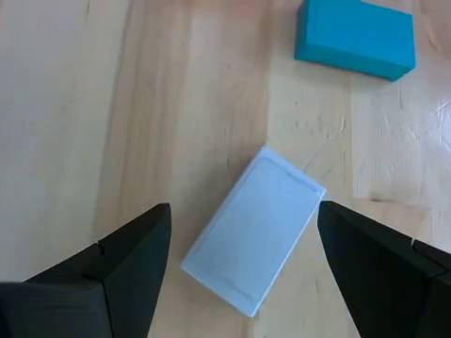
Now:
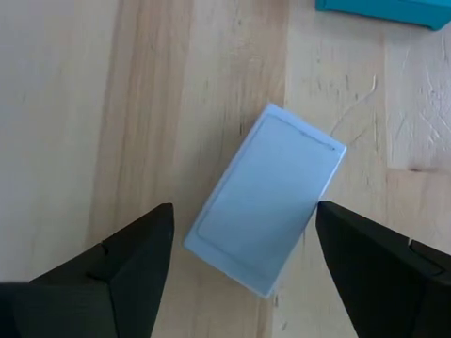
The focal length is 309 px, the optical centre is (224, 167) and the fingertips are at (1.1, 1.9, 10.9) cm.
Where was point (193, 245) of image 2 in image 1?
[188, 267]
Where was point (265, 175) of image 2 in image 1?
[254, 208]
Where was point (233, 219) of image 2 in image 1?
[225, 246]
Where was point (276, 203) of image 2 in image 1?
[264, 233]
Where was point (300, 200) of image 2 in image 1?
[285, 230]
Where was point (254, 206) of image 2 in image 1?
[245, 235]
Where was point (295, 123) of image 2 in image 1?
[282, 165]
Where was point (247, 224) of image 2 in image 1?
[238, 250]
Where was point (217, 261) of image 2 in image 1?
[209, 281]
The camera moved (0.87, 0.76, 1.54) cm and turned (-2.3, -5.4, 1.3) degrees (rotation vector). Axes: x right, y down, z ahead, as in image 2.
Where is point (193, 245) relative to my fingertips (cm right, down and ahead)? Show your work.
Same point in image 1: (188, 267)
Lens distortion: small
Without the rotation = (188, 267) rotated by (2.3, 5.4, -1.3) degrees = (220, 253)
Shift in x = 220 − 193 = 27 px
Pixels from centre = 220 − 224 = -4 px
Depth = (focal length × move right − pixels from centre × move ahead) / shift = (309 × 0.87 − (-4) × 1.54) / 27 = (268.83 − (-6.16)) / 27 = 274.99 / 27 = 10.2 cm
Right of the camera = (x − centre x) × depth / focal length = (193 − 224) × 10.2 / 309 = -1.0 cm
Down from the camera = (y − centre y) × depth / focal length = (245 − 167) × 10.2 / 309 = 2.6 cm
Offset = (right, down, depth) − fingertips = (-1.0, 2.6, 10.2) − (1.1, 1.9, 10.9) = (-2.1, 0.7, -0.7) cm
Between the fingers? maybe
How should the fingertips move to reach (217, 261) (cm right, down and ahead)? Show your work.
Same point in image 1: (209, 281)
Lens distortion: small
Without the rotation = (209, 281) rotated by (2.3, 5.4, -1.3) degrees = (241, 267)
Shift in x = 241 − 217 = 24 px
Pixels from centre = 241 − 224 = 17 px
Depth = (focal length × move right − pixels from centre × move ahead) / shift = (309 × 0.87 − 17 × 1.54) / 24 = (268.83 − 26.18) / 24 = 242.65 / 24 = 10.1 cm
Right of the camera = (x − centre x) × depth / focal length = (217 − 224) × 10.1 / 309 = -0.2 cm
Down from the camera = (y − centre y) × depth / focal length = (261 − 167) × 10.1 / 309 = 3.1 cm
Offset = (right, down, depth) − fingertips = (-0.2, 3.1, 10.1) − (1.1, 1.9, 10.9) = (-1.3, 1.2, -0.8) cm
Between the fingers? yes
